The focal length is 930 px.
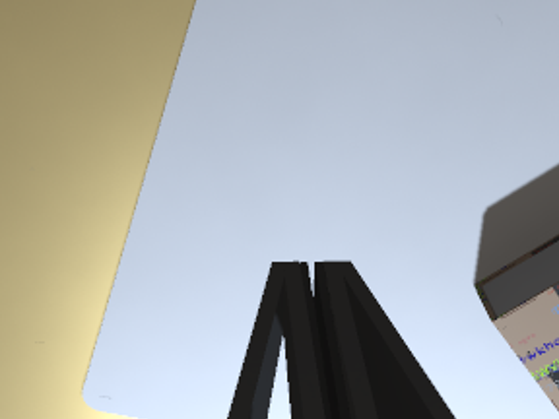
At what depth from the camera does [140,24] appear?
1.029 ft

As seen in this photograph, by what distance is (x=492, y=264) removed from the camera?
14.81 inches

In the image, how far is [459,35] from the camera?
0.326 meters

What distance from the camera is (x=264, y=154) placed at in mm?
342

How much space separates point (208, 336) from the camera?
381 millimetres

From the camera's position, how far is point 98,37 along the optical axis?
31.5cm
